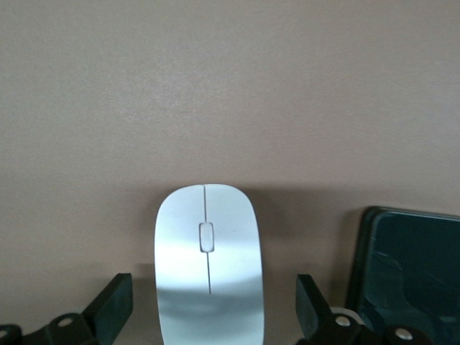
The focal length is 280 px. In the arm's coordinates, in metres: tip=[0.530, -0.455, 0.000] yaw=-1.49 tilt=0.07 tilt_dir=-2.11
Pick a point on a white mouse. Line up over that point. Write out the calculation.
White mouse: pixel (207, 267)
Going straight down, the gripper lands at: (214, 280)
Offset right in the picture ≈ -0.004 m
Offset up in the picture ≈ 0.015 m
Picture right, in the arm's axes = (cos(yaw), sin(yaw)) = (cos(-1.49), sin(-1.49)) = (0.081, -0.997)
Picture up, in the arm's axes = (-sin(yaw), cos(yaw)) = (0.997, 0.081)
Move = offset right × picture right + offset up × picture up = -0.004 × (0.081, -0.997) + 0.015 × (0.997, 0.081) = (0.015, 0.005) m
Target = tip + move = (0.530, -0.455) + (0.015, 0.005) = (0.545, -0.450) m
Length of the move = √(0.015² + 0.005²) = 0.016 m
Already lined up (within 0.02 m)? 0.016 < 0.02, so yes
